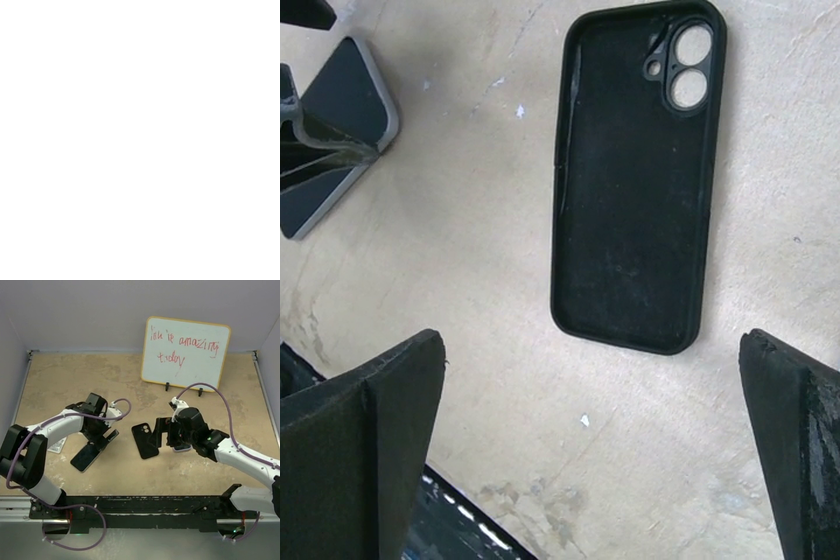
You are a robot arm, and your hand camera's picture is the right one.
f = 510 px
Need the closer of the surface at (349, 388) and the matte black phone case at (636, 175) to the camera.
=> the surface at (349, 388)
The surface at (792, 474) vs the surface at (686, 337): is the first one farther from the camera?
=> no
Which object has the greater depth, the surface at (725, 490) or the surface at (529, 153)?
=> the surface at (529, 153)
Estimate depth: the surface at (719, 88).
=> 8.1 inches
The surface at (726, 337) is how far from the camera?
=> 8.6 inches
Quick check: how far is the matte black phone case at (636, 175) from the surface at (726, 337)?
=> 3.3 inches
